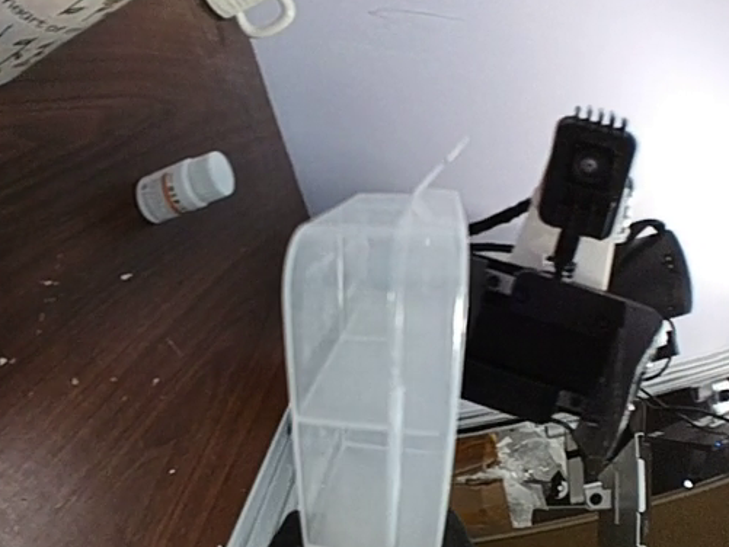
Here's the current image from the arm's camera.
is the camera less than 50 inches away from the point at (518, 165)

Yes

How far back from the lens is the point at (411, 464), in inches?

2.4 inches

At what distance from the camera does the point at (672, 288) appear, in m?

0.254 meters

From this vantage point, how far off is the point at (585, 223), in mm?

197 millimeters

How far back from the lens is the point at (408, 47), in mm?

590 millimeters

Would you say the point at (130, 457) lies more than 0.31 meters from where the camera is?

No

